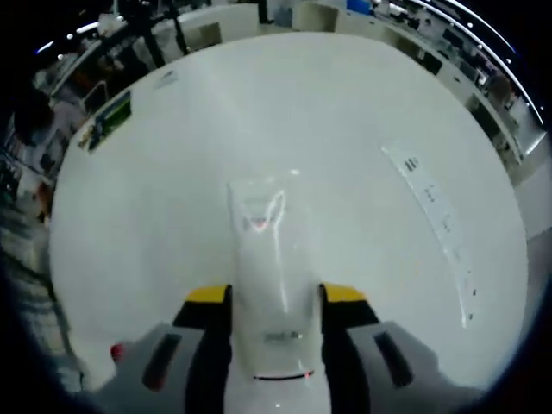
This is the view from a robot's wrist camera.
Question: Tell me if the white tube at pixel [269, 268] is beyond 20 centimeters from the camera. Return a boolean.
Answer: false

Question: What's the range from the camera to pixel [250, 250], in cm? Number only.
Answer: 13.2

Question: What is the distance between the white table at pixel [345, 103] and pixel [315, 272], measured point to point, in cm? Number only.
Answer: 20.4

